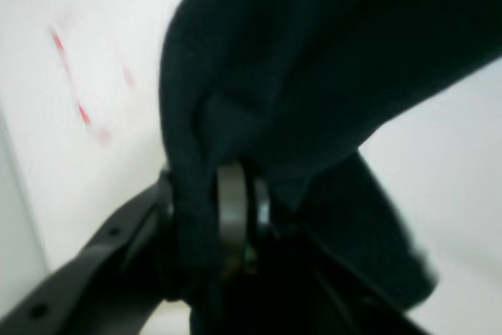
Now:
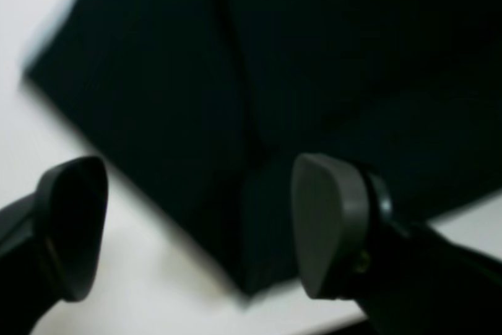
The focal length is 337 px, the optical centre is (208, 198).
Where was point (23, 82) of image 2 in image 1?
hidden
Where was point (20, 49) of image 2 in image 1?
hidden
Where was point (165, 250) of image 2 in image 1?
out of view
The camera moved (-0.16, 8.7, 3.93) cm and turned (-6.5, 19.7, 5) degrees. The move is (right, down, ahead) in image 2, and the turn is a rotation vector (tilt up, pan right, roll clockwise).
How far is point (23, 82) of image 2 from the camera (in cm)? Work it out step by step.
In image 1: hidden, so can't triangulate
Depth by eye ≈ 25.2 cm
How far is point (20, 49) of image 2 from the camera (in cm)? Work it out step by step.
In image 1: hidden, so can't triangulate
Depth by eye ≈ 24.6 cm
